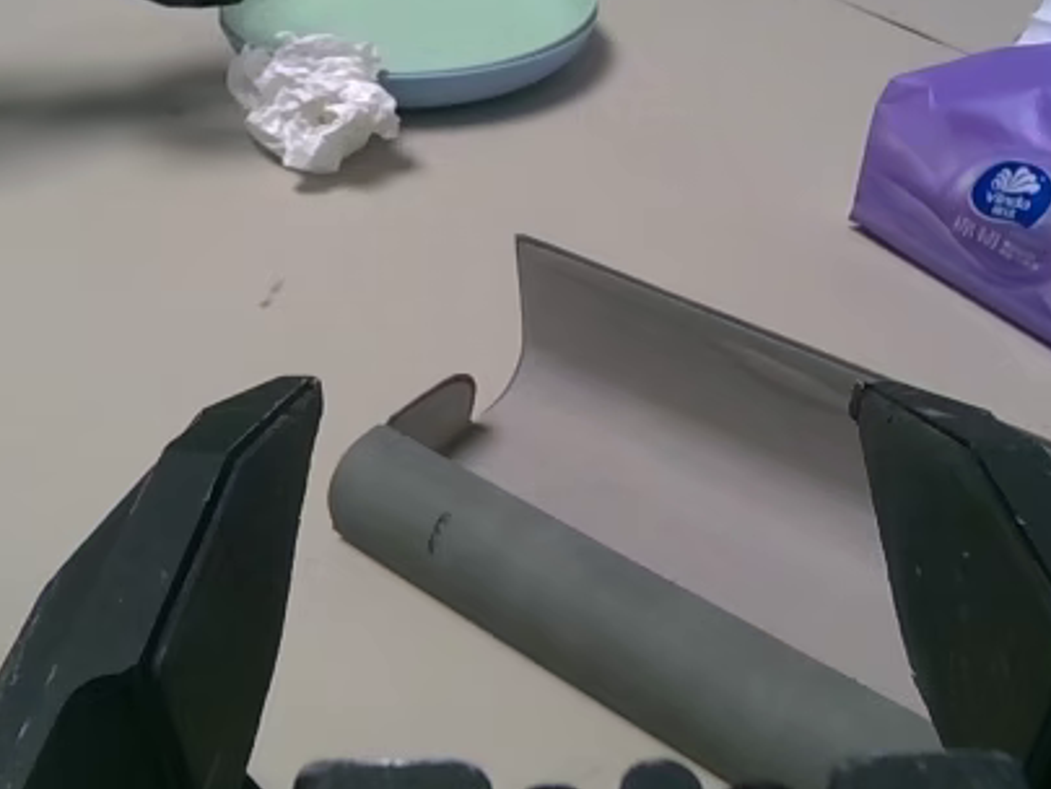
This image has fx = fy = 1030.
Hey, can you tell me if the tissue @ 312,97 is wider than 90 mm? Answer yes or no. no
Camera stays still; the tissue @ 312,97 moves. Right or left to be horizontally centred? right
